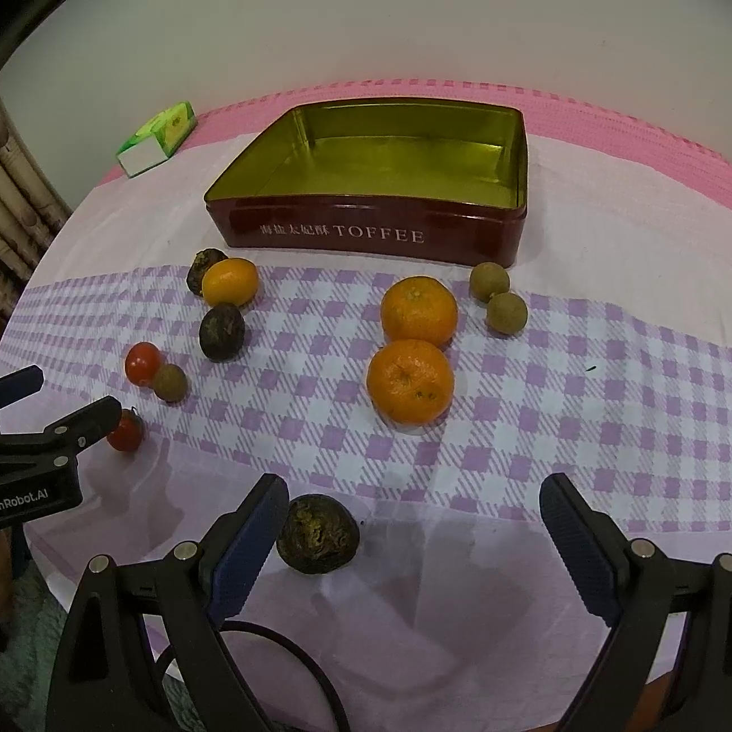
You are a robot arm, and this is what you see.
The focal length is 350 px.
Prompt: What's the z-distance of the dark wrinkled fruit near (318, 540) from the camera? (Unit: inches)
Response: about 5.4 in

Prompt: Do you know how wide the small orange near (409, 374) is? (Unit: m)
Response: about 0.042 m

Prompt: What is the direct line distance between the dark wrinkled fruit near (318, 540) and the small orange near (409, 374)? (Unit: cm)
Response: about 8.5 cm

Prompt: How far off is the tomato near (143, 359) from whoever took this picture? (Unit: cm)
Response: about 18.2 cm

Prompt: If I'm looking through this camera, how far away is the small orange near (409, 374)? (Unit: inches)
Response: about 6.2 in

